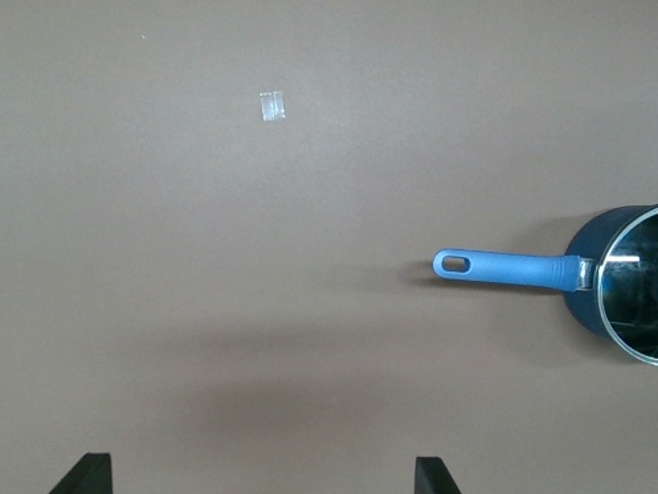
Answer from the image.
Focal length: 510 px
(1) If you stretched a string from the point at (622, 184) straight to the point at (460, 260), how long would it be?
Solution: 22.7 centimeters or so.
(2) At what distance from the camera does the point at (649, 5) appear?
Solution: Maybe 59.3 centimeters.
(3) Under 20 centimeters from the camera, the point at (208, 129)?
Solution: No
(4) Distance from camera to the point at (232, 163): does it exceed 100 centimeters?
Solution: No
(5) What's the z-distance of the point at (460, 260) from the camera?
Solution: Looks like 54.6 centimeters.
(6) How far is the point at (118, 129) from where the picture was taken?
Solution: Somewhere near 56.7 centimeters.
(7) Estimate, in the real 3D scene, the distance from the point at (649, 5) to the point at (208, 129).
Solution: Best guess: 50.2 centimeters.
